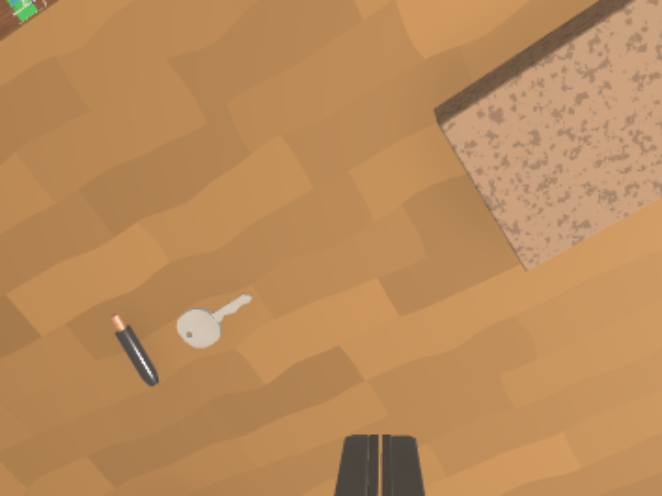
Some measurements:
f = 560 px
Question: Compare the depth of the box at (620, 105) and the plug at (135, 351); which is closer to the camera?
Answer: box

Question: camera distance: the spot at pixel (485, 64) less than the spot at pixel (116, 429)?
Answer: yes

Question: When you look at this picture and think about how far things are from the camera, which would you say is nearer, the spot at pixel (461, 138) or the spot at pixel (101, 360)?
Answer: spot at pixel (461, 138)

Question: How far does the key at (207, 323) lie from the point of view of this shot (centimeters)? Digits only.
Answer: 35.4

